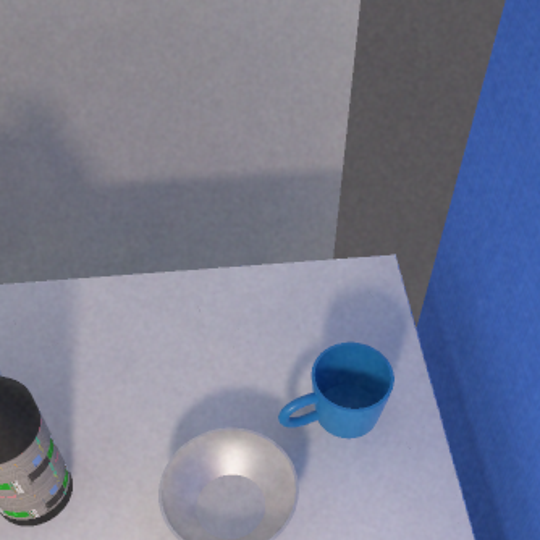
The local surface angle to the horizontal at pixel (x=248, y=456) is 49°.
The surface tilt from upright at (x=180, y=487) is 39°.
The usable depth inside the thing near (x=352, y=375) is 6.0 centimeters.
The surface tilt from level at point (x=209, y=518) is 1°.
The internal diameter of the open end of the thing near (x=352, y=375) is 7.0 centimeters.
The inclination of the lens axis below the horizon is 49°.
